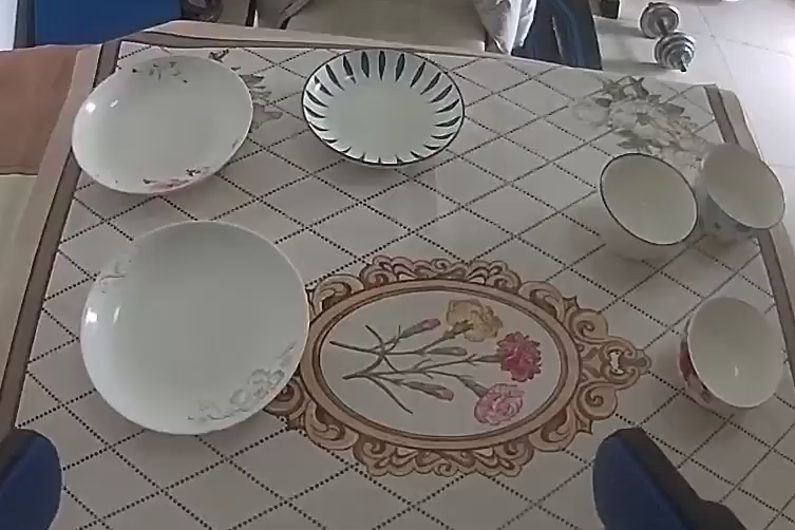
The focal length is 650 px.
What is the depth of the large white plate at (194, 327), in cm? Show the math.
Physical span ~ 20.3 cm
Edge pixels: (81, 327), (306, 327)
Span in the image = 306 - 81 = 225 px
Distance from the camera = focal length * physical span / span in the image = 650 * 20.3 / 225 = 58.6 cm
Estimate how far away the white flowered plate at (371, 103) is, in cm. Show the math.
Physical span ~ 18.1 cm
Edge pixels: (303, 107), (464, 107)
Span in the image = 464 - 303 = 161 px
Distance from the camera = focal length * physical span / span in the image = 650 * 18.1 / 161 = 73.1 cm
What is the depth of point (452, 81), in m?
0.714
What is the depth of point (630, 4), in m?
1.951
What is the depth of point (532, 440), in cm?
52.3
